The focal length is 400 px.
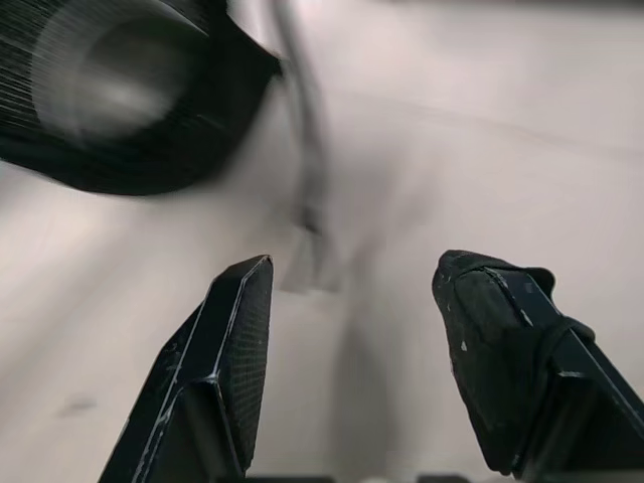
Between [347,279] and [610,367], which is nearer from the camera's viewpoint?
[610,367]

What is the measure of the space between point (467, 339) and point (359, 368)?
0.216 ft

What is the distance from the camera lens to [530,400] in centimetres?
6.2

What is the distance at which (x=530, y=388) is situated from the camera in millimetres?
62

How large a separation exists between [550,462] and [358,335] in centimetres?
8.5

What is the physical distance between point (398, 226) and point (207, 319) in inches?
5.05

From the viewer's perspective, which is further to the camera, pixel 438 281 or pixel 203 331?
pixel 438 281

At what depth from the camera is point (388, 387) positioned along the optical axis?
0.128 metres

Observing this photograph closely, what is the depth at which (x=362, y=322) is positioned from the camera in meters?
0.149

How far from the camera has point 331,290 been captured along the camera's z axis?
16.2 cm

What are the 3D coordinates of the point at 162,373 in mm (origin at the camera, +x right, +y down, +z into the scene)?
(-24, 20, 61)

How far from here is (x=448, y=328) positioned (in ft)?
0.289

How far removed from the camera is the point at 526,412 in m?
0.063

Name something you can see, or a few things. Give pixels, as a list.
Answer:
- cup (101,86)

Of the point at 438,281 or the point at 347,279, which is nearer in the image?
the point at 438,281

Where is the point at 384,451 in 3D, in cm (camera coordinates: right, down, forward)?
(2.0, 6.1, 11.5)

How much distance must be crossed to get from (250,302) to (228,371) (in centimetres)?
1.8

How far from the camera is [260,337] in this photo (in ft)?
0.277
